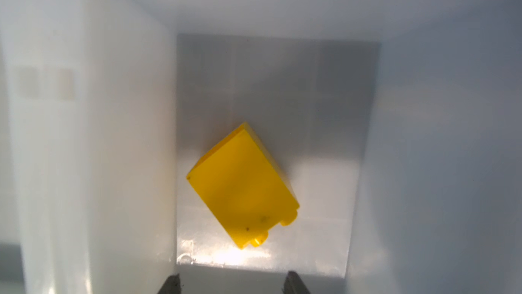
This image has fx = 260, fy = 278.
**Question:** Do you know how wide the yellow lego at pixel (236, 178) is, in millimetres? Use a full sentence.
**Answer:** The estimated width of the yellow lego at pixel (236, 178) is 34 millimetres.

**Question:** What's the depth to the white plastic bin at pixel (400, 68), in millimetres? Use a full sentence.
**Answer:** The white plastic bin at pixel (400, 68) lies at roughly 108 millimetres from the camera.

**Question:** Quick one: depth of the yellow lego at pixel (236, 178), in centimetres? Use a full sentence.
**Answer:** The yellow lego at pixel (236, 178) appears at a camera distance of 10.8 centimetres.

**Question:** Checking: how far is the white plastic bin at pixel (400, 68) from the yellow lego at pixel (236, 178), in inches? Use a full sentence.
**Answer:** The distance separating the white plastic bin at pixel (400, 68) and the yellow lego at pixel (236, 178) is roughly 3.2 inches.

